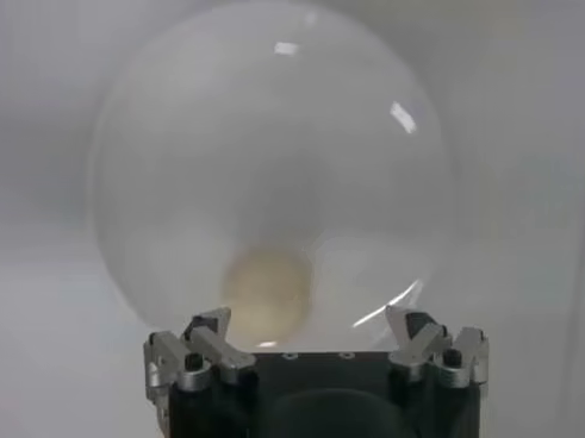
[INFO] the point at 473,132 distance from viewpoint (cm): 39.7
[INFO] distance the point at 559,319 to the point at 261,274 (cm): 34.5
[INFO] the point at 273,160 camera depth (cm): 34.9
[INFO] 3D distance between the point at 473,132 and the point at 333,137 (cm): 15.1
[INFO] measured distance the point at 76,393 to the point at 73,413 (cm): 1.8
[INFO] the point at 559,319 depth from viewpoint (cm): 43.6
[INFO] the point at 76,393 camera distance (cm): 32.5
[INFO] the point at 73,413 distance from lens (cm): 32.5
